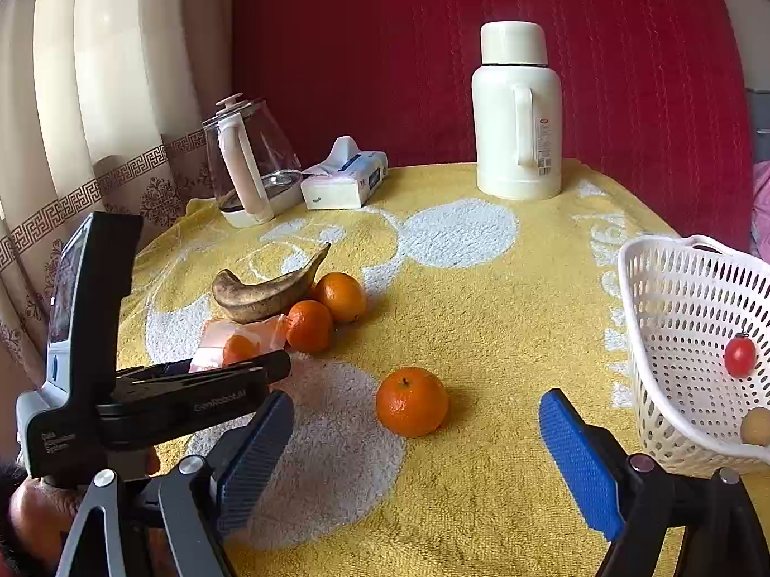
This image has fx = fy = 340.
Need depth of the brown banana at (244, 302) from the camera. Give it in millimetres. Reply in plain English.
The z-distance from the camera to the brown banana at (244, 302) is 237 millimetres.
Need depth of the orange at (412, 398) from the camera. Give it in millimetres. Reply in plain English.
The z-distance from the camera to the orange at (412, 398) is 174 millimetres.
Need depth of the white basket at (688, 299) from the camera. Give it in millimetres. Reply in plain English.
The z-distance from the camera to the white basket at (688, 299) is 191 millimetres.
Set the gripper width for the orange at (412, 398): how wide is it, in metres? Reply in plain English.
The width across the orange at (412, 398) works out to 0.040 metres.
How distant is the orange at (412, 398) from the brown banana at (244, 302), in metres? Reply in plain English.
The Euclidean distance from the brown banana at (244, 302) to the orange at (412, 398) measures 0.149 metres.
